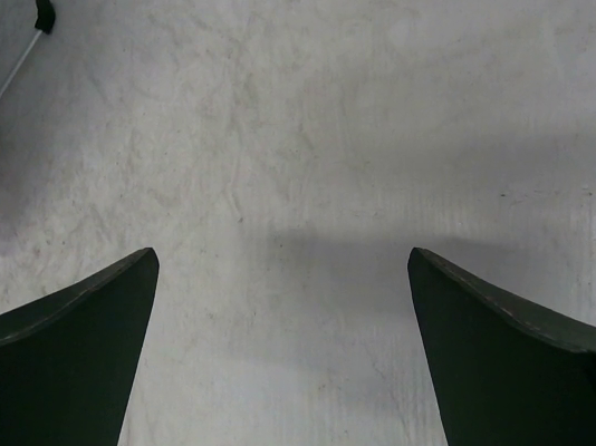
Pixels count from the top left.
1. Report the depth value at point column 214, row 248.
approx. 24.4 centimetres
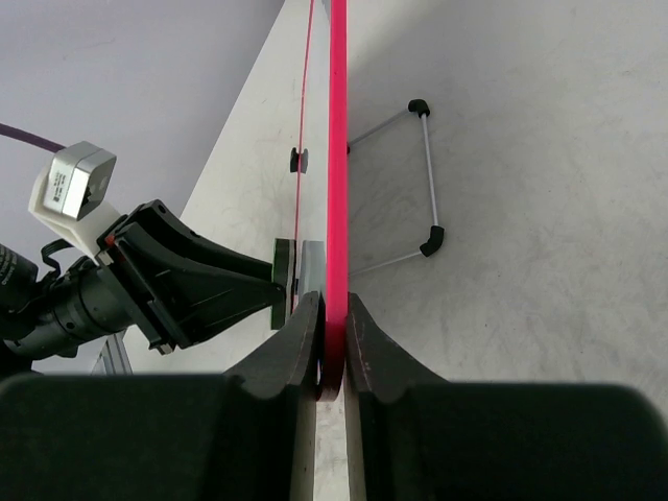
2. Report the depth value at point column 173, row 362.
approx. 58.3 centimetres
